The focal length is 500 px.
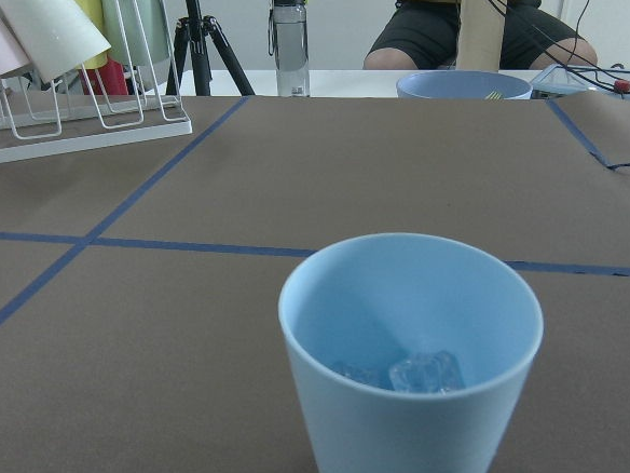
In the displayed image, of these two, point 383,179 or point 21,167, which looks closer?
point 383,179

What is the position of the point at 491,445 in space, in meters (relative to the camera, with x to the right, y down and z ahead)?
(0.052, 0.061, 0.146)

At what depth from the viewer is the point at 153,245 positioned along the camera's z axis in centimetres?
35.8

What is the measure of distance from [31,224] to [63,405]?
0.687 ft

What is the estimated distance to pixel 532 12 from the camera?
4.634 feet

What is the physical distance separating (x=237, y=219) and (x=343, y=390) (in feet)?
0.903

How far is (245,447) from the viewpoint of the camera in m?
0.210

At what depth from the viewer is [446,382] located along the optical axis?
0.185 m

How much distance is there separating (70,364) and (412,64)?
1.259m

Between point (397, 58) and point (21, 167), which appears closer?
point (21, 167)

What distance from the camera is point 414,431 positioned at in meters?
0.126

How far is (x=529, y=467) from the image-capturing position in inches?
7.68

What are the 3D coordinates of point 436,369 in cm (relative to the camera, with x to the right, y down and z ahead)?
(4.6, 5.0, 18.7)

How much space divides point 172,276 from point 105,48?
0.302 metres

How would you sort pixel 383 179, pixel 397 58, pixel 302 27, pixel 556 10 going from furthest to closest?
pixel 556 10, pixel 397 58, pixel 302 27, pixel 383 179

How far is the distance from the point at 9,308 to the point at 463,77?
73.6cm

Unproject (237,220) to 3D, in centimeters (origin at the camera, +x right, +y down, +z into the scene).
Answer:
(-5.9, -1.2, 38.5)

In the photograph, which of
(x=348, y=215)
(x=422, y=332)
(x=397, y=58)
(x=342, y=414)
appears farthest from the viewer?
(x=397, y=58)

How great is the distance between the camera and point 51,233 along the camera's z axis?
1.241 feet

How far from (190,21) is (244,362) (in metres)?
0.694

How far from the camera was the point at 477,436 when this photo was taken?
0.440 ft

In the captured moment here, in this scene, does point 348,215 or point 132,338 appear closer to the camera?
point 132,338

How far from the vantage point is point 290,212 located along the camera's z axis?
1.293ft
